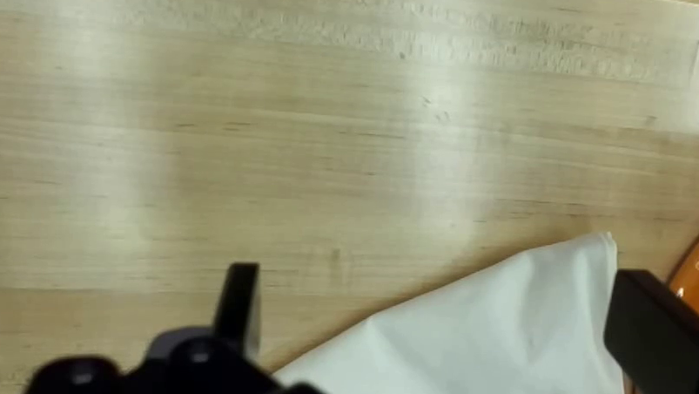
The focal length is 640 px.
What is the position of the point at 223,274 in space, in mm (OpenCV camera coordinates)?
(-66, 41, 331)

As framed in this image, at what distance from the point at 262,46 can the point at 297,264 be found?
0.114m

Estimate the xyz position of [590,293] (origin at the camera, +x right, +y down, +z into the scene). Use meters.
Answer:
(0.123, 0.050, 0.332)

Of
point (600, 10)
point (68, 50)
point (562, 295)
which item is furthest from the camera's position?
point (600, 10)

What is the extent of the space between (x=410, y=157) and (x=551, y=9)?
110 mm

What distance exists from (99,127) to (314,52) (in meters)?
0.112

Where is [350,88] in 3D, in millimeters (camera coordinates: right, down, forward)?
(0, -56, 333)

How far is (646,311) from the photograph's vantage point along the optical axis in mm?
145

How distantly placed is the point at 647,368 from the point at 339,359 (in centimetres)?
21.1

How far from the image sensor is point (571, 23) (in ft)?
1.175

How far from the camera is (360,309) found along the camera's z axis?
353 millimetres

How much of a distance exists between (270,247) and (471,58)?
14.7 centimetres

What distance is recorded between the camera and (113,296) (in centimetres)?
31.8

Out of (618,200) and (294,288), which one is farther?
(618,200)

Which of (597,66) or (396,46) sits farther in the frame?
(597,66)

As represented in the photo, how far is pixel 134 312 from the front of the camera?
32.2 centimetres

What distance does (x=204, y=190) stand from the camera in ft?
1.056

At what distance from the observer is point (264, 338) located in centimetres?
34.2

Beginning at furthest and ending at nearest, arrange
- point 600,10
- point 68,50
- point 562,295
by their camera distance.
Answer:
point 600,10, point 562,295, point 68,50

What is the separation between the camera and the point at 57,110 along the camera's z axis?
299mm

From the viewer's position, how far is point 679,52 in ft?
1.240

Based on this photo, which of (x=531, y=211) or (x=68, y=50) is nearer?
(x=68, y=50)

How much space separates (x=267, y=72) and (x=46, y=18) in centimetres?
10.4
